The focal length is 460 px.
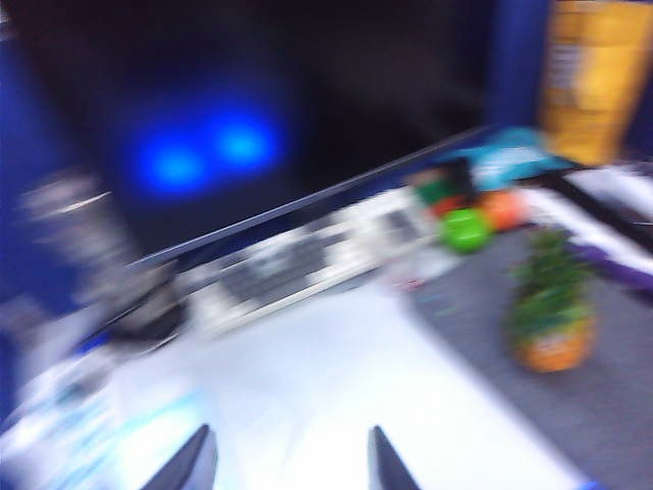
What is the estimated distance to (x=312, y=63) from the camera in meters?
0.563

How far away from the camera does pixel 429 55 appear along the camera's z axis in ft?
2.096

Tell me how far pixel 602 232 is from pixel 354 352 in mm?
452

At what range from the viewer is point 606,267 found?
2.347 ft

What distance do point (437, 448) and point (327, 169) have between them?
1.322 ft

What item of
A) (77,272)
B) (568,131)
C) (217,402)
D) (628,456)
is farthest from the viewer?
(568,131)

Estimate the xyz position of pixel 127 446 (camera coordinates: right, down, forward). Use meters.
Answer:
(-0.254, 0.244, 0.568)

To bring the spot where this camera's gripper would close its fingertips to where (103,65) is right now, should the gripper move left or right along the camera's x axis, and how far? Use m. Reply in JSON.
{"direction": "left", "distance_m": 0.218}

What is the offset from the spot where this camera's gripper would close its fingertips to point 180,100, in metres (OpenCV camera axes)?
(-0.162, -0.199, 0.420)

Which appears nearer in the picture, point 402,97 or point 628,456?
point 628,456

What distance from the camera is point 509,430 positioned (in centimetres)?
59.2

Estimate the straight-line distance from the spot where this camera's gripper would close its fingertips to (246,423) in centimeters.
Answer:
58.7

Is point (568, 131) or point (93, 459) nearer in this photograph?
point (93, 459)

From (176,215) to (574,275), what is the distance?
0.490 m

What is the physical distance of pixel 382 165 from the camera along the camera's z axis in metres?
0.727

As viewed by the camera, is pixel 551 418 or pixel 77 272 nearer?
pixel 551 418

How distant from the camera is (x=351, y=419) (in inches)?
24.55

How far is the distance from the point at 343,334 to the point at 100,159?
0.416 m

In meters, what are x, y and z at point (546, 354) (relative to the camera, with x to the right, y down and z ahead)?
(0.271, 0.139, 0.597)

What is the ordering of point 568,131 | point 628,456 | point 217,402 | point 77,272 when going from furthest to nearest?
point 568,131
point 77,272
point 217,402
point 628,456

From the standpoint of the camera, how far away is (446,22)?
2.032 ft

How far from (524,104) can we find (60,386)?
979mm

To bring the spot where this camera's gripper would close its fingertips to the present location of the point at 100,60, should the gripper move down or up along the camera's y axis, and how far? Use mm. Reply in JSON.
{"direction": "up", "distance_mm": 219}

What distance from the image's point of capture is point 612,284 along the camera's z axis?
715 mm

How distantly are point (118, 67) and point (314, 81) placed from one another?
0.223 meters

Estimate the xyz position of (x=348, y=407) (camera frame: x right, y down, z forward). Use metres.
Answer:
(0.018, 0.221, 0.635)

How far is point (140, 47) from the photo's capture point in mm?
463
